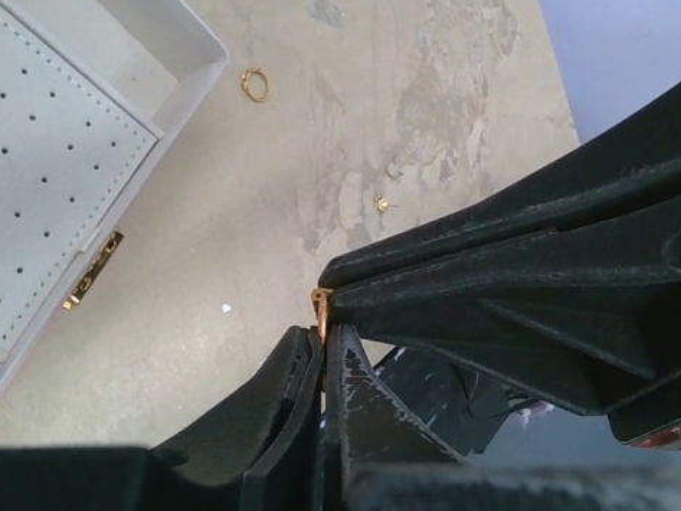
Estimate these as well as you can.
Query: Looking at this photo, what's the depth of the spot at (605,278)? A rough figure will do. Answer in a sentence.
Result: The camera sees the spot at (605,278) at a depth of 0.12 m.
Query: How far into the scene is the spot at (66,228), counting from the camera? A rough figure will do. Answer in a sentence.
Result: The distance between the lens and the spot at (66,228) is 0.23 m.
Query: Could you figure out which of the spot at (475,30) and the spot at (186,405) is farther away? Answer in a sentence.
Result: Depth comparison of the spot at (475,30) and the spot at (186,405): the farther is the spot at (475,30).
